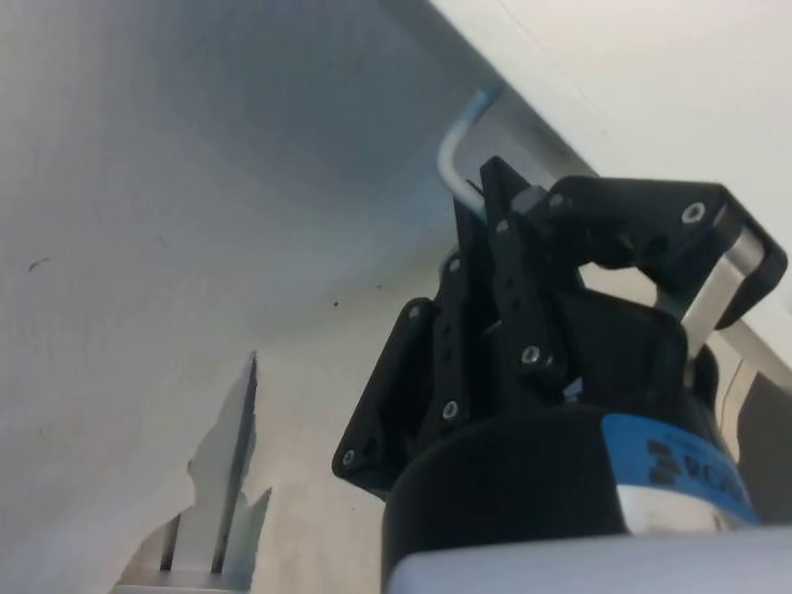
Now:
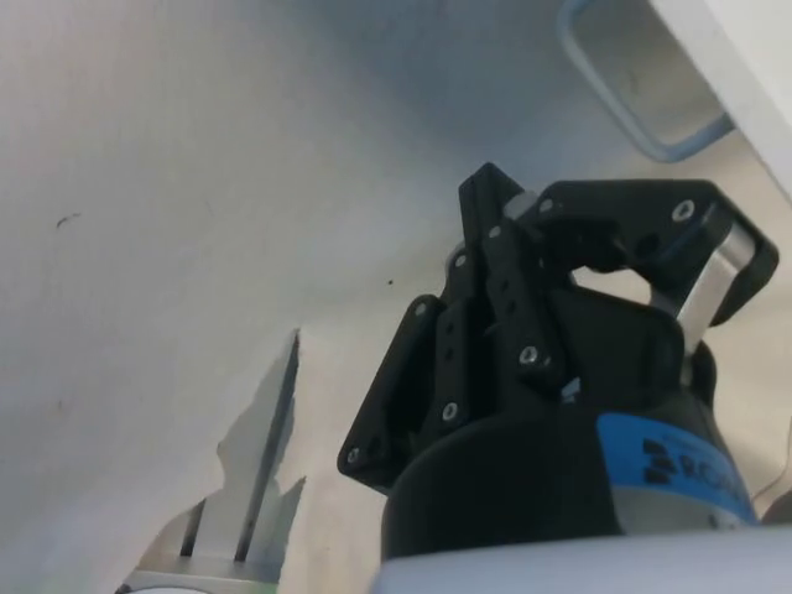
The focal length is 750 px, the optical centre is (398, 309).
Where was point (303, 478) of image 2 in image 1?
[269, 489]
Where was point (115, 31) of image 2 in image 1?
[72, 96]
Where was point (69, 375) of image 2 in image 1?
[47, 405]
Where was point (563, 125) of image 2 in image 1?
[480, 155]
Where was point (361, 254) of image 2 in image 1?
[308, 279]
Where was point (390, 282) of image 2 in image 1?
[336, 304]
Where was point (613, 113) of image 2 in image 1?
[523, 142]
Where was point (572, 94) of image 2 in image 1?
[485, 128]
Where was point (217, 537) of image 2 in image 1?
[193, 550]
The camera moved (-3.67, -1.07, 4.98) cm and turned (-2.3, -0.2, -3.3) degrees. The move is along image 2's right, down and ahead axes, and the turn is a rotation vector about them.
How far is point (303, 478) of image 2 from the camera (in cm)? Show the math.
In image 1: (269, 489)
Lens distortion: small
With the camera's turn undone = (269, 489) rotated by (2.3, 0.2, 3.3) degrees = (264, 450)
Shift in x = 264 − 303 = -39 px
Pixels from centre = 264 − 398 = -134 px
Depth = (focal length × move right − pixels from centre × move ahead) ÷ shift = (750 × (-3.67) − (-134) × 4.98) ÷ (-39) = (-2752.5 − (-667.32)) ÷ (-39) = -2085.18 ÷ (-39) = 53.5 cm
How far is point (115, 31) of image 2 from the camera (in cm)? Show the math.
In image 1: (72, 96)
Lens distortion: small
With the camera's turn undone = (72, 96) rotated by (2.3, 0.2, 3.3) degrees = (85, 45)
Shift in x = 85 − 115 = -30 px
Pixels from centre = 85 − 398 = -313 px
Depth = (focal length × move right − pixels from centre × move ahead) ÷ shift = (750 × (-3.67) − (-313) × 4.98) ÷ (-30) = (-2752.5 − (-1558.74)) ÷ (-30) = -1193.76 ÷ (-30) = 39.8 cm
